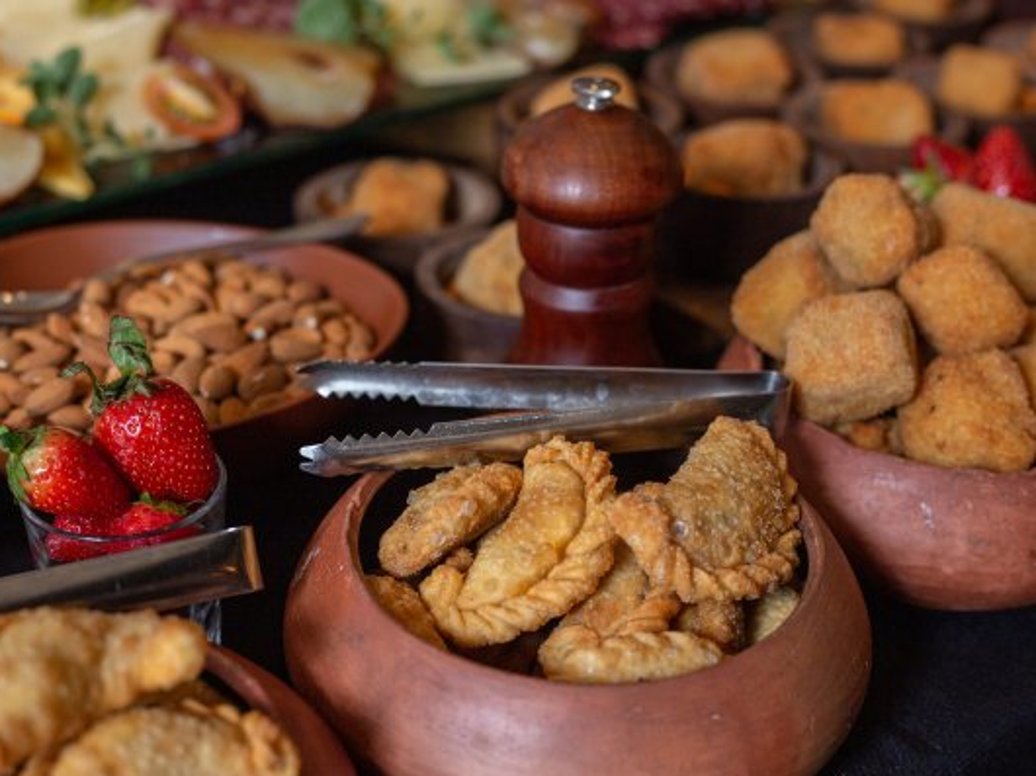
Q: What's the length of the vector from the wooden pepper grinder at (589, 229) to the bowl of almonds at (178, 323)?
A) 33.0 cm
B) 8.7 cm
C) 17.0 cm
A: C
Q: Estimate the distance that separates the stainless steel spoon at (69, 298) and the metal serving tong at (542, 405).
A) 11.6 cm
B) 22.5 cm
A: B
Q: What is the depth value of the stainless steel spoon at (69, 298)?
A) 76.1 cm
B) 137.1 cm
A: A
